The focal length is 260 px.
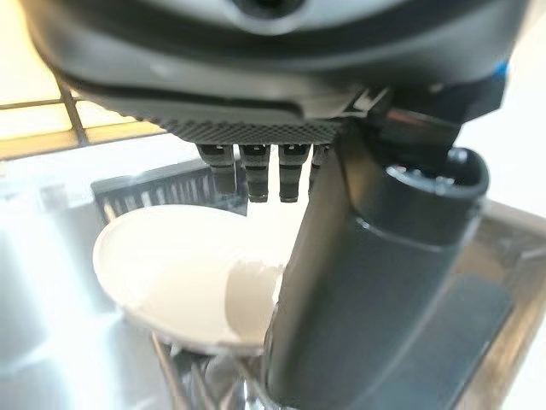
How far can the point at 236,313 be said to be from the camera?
24.2cm

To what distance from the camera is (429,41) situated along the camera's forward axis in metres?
0.040

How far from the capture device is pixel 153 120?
0.063m

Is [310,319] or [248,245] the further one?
[248,245]

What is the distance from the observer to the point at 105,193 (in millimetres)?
346

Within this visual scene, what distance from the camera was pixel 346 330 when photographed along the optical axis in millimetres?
65

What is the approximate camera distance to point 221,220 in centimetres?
34.5

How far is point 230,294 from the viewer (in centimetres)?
26.5

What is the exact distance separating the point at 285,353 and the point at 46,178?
15.47 inches

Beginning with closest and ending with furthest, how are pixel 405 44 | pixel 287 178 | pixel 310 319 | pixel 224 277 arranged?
pixel 405 44 → pixel 310 319 → pixel 287 178 → pixel 224 277

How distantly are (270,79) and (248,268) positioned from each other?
10.77 inches

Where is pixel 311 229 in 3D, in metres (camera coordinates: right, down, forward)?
(0.006, 0.003, 0.064)

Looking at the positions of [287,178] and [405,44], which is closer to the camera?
[405,44]

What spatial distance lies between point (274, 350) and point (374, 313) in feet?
0.117

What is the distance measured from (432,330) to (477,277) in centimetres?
6.7

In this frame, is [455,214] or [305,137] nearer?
[455,214]

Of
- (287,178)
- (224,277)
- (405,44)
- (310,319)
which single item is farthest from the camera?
(224,277)

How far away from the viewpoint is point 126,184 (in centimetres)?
35.2

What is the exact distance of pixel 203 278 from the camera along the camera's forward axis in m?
0.279

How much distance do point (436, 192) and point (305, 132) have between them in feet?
0.123

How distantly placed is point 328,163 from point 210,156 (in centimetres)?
8.1

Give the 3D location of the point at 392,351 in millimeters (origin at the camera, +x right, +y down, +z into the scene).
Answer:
(28, 35, 68)

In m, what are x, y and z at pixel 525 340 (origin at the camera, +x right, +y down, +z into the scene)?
(0.137, 0.071, 0.148)
